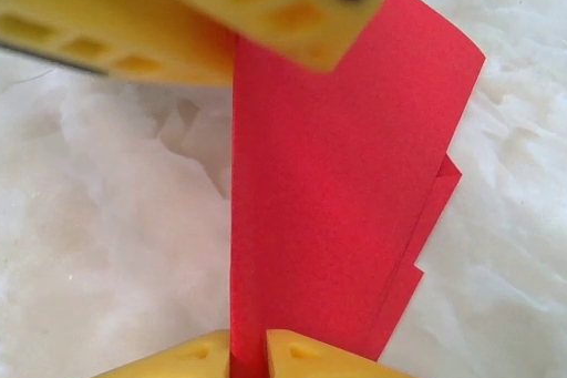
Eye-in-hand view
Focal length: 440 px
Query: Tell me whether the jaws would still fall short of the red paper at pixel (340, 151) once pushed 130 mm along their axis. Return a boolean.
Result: false
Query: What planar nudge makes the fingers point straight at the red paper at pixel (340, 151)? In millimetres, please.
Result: right: 28 mm, up: 22 mm
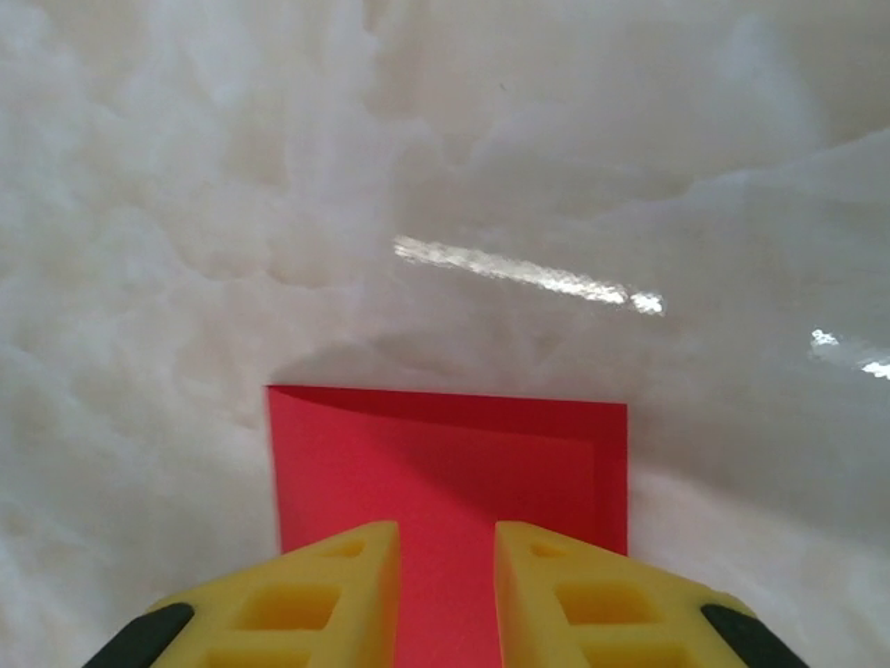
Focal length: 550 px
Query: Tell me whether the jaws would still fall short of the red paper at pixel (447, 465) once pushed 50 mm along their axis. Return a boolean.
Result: false
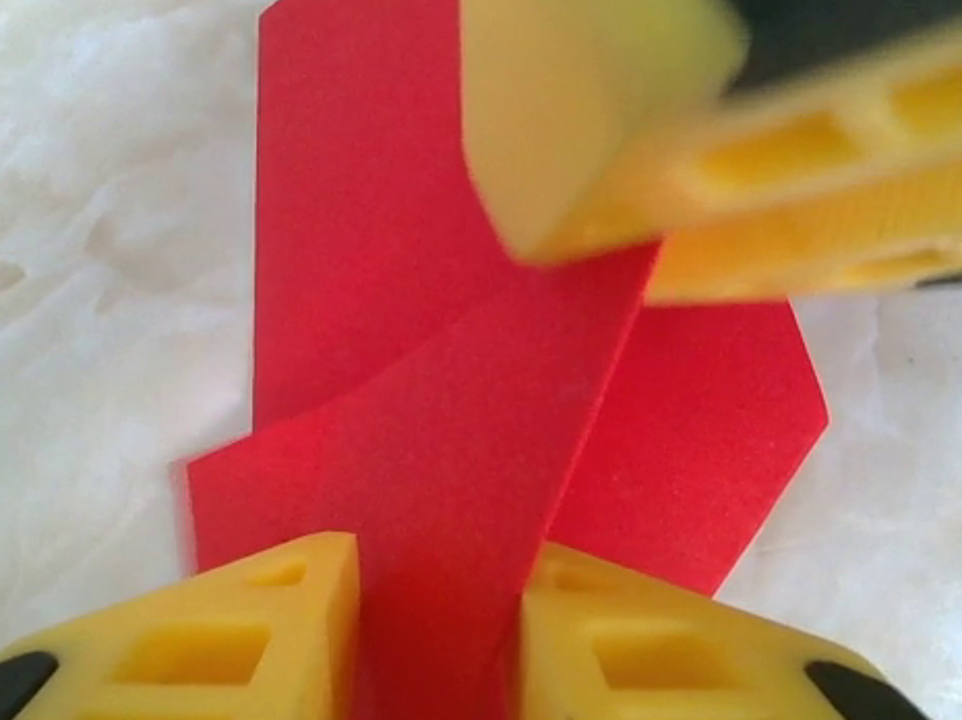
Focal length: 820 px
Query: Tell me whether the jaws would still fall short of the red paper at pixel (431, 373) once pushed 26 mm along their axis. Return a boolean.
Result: false
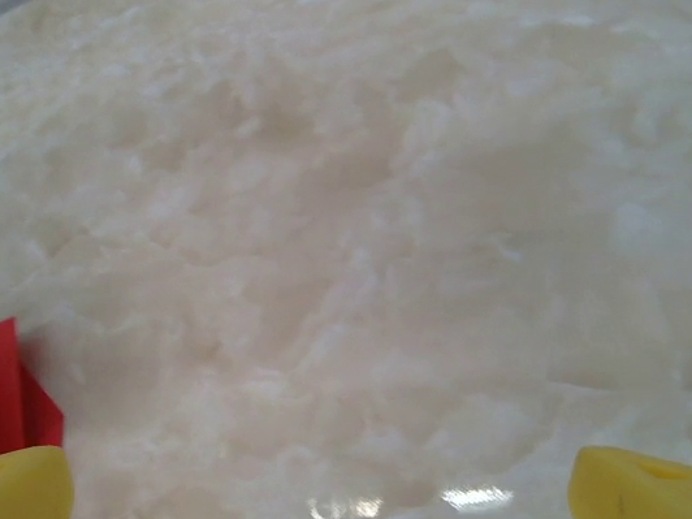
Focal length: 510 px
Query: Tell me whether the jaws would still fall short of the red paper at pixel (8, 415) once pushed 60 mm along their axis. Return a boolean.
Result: true
